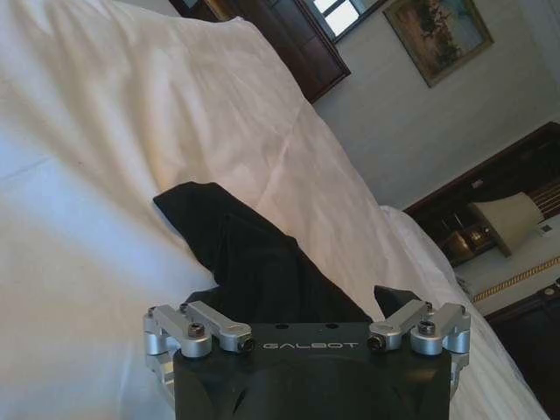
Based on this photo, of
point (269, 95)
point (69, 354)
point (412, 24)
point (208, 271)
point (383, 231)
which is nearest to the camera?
point (69, 354)

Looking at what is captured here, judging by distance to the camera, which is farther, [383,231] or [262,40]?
[262,40]

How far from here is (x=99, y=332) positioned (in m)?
0.158

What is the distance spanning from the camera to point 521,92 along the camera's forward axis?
3.134m

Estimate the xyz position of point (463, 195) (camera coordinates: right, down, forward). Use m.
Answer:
(1.810, -0.196, 3.424)

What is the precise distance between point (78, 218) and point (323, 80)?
2851 millimetres

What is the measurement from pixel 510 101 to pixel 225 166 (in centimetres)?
369.3

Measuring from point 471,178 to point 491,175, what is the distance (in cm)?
18.3

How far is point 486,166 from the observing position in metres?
3.325

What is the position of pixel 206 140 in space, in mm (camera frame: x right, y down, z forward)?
(-82, -81, 375)

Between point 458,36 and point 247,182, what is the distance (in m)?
3.379

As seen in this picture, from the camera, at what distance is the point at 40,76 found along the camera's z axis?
21.3 centimetres

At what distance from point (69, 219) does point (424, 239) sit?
5.221ft

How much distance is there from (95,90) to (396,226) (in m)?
1.435

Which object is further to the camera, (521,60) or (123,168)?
(521,60)

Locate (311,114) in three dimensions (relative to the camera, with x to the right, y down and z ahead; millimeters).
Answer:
(103, -346, 1180)

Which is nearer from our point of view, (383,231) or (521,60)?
(383,231)

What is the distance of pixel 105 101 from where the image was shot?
0.262 meters

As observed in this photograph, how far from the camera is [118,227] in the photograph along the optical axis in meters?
0.192

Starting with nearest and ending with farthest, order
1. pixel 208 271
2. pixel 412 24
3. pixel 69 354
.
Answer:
pixel 69 354 → pixel 208 271 → pixel 412 24

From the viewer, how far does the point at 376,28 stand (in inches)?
117.66

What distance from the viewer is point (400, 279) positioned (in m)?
0.800

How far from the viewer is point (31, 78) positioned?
20.7 centimetres
